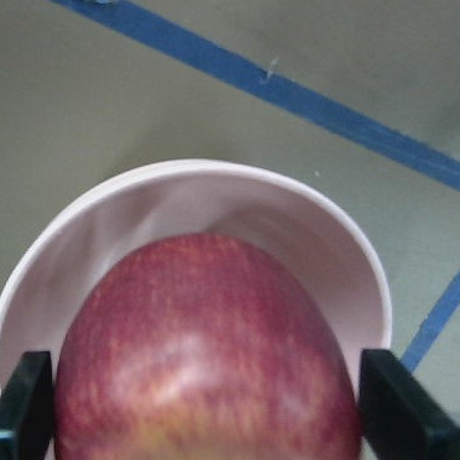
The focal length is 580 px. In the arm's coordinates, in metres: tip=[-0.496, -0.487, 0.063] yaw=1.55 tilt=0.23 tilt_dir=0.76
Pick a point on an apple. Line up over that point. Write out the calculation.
Apple: pixel (208, 372)
Going straight down, the gripper lands at: (203, 374)
Gap right in the image ~ -0.005 m
Gap up in the image ~ 0.022 m
Image right, in the arm's axes = (cos(yaw), sin(yaw)) = (cos(1.55), sin(1.55)) = (0.021, 1.000)
Image up, in the arm's axes = (-sin(yaw), cos(yaw)) = (-1.000, 0.021)
Move = gap right * image right + gap up * image up = -0.005 * (0.021, 1.000) + 0.022 * (-1.000, 0.021) = (-0.022, -0.005) m
Goal = tip + move = (-0.496, -0.487) + (-0.022, -0.005) = (-0.518, -0.492) m
Length of the move = sqrt((-0.022)**2 + (-0.005)**2) = 0.023 m
Already lined up (within 0.02 m)? 0.023 >= 0.02, so no
